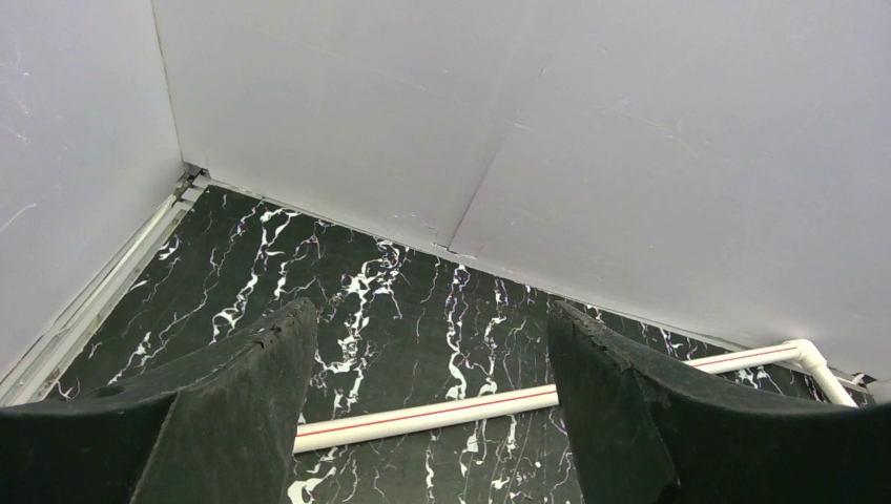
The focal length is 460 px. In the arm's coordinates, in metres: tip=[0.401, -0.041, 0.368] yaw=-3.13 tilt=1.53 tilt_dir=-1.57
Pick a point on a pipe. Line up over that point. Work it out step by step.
Pipe: at (345, 431)
Spot straight below the gripper: (327, 499)
Gap right in the picture: about 0.007 m
Gap up in the picture: about 0.059 m
Picture right, in the arm's axes = (cos(yaw), sin(yaw)) = (cos(-3.13), sin(-3.13)) = (-1.000, -0.012)
Picture up, in the arm's axes = (-sin(yaw), cos(yaw)) = (0.012, -1.000)
Move = gap right * picture right + gap up * picture up = 0.007 * (-1.000, -0.012) + 0.059 * (0.012, -1.000) = (-0.006, -0.059) m
Goal = tip + move = (0.401, -0.041) + (-0.006, -0.059) = (0.395, -0.100) m
Distance to move = sqrt((-0.006)^2 + (-0.059)^2) = 0.059 m
Lined up already (within 0.02 m)? 0.059 >= 0.02, so no
